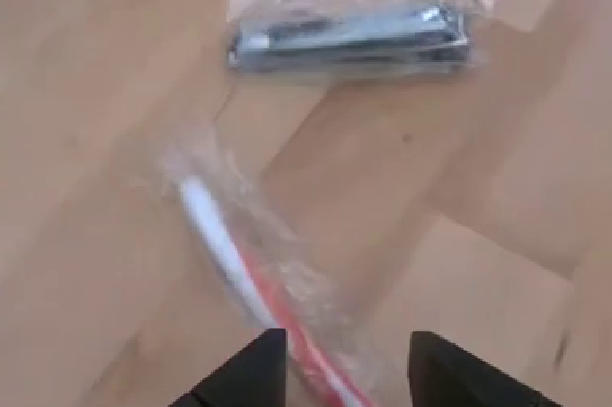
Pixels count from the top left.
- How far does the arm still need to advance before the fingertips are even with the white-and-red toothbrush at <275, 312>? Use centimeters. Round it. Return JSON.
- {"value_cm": 3}
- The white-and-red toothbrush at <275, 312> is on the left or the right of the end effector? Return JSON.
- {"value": "left"}
